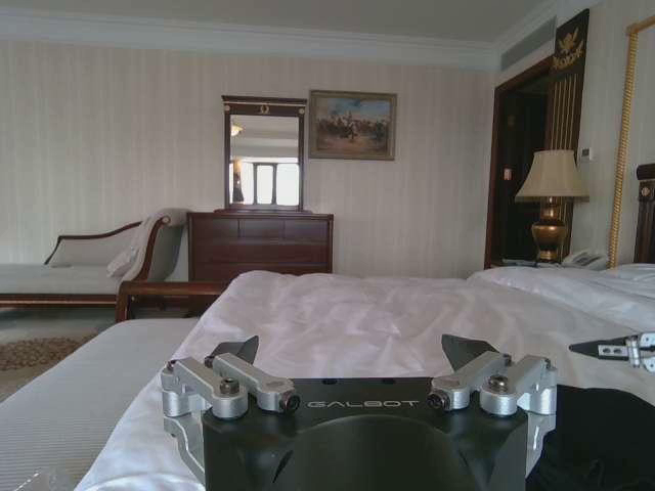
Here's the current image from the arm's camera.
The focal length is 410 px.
lens-to-point <113, 356> distance (feet) ... 4.1
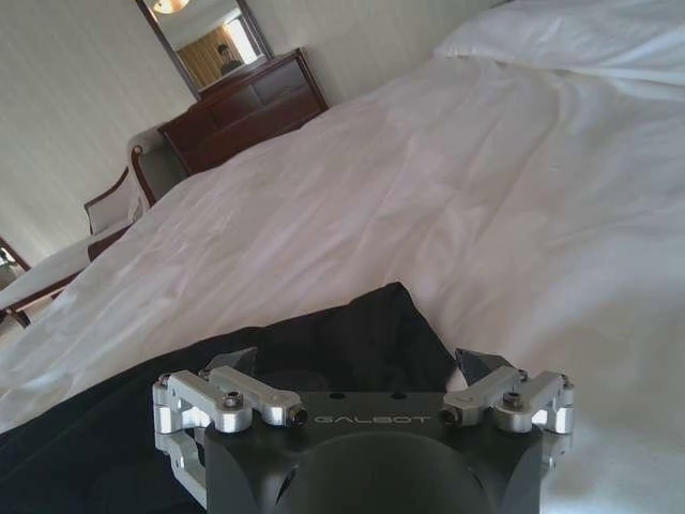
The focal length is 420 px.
lens-to-black clothes @ <140, 429> distance (feet) ... 1.1
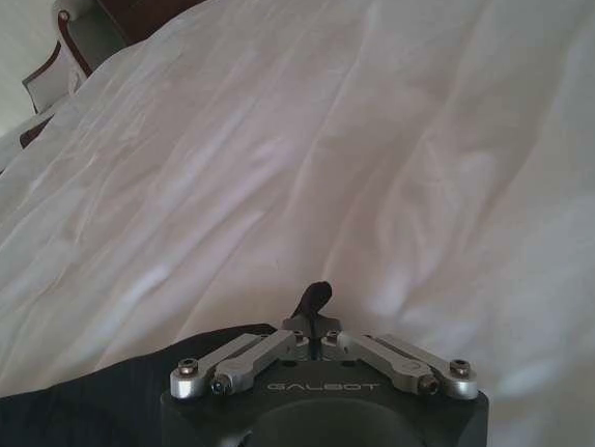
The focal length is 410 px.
lens-to-cloth @ <66, 426> distance (feet) ... 0.8
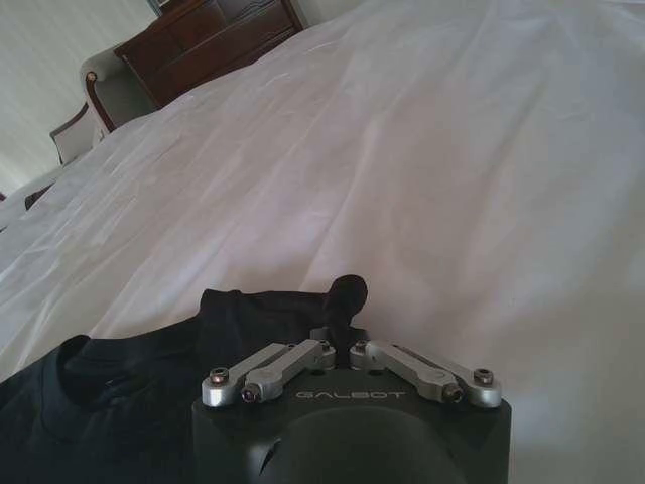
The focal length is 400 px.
lens-to-shirt @ <121, 393> distance (feet) ... 0.9
